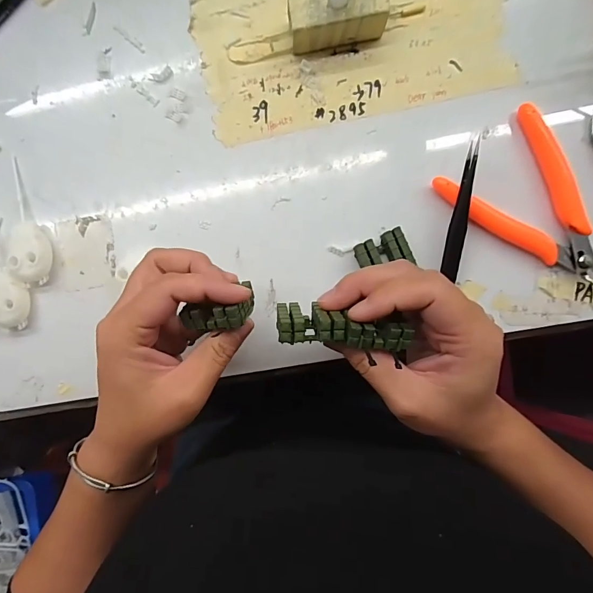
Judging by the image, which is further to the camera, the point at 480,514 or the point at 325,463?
the point at 325,463

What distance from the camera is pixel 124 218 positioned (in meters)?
0.279

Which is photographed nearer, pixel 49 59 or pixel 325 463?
pixel 49 59

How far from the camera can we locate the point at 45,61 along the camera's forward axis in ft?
0.913

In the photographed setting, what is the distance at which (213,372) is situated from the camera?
202mm

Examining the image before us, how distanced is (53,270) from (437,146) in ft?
0.967

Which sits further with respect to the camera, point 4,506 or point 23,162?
point 4,506

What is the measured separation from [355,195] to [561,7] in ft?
0.591

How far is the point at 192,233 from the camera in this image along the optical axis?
0.279m

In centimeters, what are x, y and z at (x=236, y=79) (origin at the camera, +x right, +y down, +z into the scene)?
(-4.5, -15.7, 28.1)

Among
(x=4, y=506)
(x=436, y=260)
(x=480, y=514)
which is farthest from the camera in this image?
(x=4, y=506)

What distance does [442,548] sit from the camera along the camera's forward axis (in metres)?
0.315

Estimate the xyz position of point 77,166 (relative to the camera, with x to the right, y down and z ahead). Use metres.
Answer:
(-0.169, -0.099, 0.281)

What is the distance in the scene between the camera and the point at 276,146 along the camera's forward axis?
28.2 centimetres

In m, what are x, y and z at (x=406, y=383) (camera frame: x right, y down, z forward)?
(0.057, 0.047, 0.204)

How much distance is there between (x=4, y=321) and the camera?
265 mm

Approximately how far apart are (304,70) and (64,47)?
18.1cm

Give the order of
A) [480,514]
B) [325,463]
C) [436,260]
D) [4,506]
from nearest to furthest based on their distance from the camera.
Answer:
1. [436,260]
2. [480,514]
3. [325,463]
4. [4,506]

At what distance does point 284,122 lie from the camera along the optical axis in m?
0.281

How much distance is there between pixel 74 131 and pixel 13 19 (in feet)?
0.317

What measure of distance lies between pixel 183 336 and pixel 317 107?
188 mm

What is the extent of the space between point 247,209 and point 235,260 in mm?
38

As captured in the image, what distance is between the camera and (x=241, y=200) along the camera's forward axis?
0.280 meters
